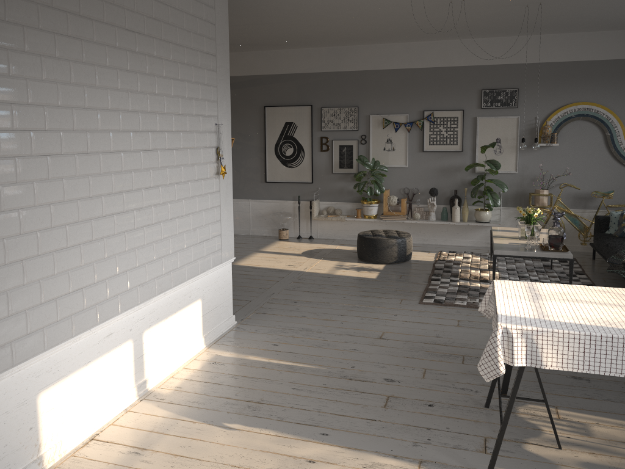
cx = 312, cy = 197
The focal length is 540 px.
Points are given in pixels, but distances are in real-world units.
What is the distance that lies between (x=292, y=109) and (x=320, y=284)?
3.52 m

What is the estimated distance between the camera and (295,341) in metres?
4.33

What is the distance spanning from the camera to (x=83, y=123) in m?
2.87

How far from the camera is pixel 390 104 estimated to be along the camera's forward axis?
26.7 ft

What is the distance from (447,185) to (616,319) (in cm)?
560

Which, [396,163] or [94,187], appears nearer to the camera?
[94,187]

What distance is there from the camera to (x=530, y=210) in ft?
18.9

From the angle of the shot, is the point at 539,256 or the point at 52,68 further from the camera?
the point at 539,256

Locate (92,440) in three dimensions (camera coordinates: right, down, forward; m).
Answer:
(-1.20, 1.33, 2.95)

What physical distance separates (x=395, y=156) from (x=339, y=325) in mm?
4017

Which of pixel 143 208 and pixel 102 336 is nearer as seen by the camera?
pixel 102 336

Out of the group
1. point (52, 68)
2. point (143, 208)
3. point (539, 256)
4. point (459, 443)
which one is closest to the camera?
point (52, 68)

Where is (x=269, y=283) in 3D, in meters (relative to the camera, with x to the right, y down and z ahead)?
(-0.48, 0.96, 6.09)

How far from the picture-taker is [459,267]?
6.66 m

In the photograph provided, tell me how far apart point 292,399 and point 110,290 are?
1296 millimetres

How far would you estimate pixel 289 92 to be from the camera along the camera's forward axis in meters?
8.60

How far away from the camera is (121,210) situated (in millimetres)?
3200

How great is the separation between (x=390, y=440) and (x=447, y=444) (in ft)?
0.99

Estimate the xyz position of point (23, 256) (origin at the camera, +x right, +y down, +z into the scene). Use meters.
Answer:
(-1.35, 0.28, 2.52)

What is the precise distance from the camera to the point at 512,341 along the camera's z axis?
2432 mm

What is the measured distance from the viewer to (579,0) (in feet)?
18.1

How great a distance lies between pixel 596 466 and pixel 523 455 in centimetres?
34

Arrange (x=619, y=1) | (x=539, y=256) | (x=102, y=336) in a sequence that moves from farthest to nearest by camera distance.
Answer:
(x=619, y=1) → (x=539, y=256) → (x=102, y=336)
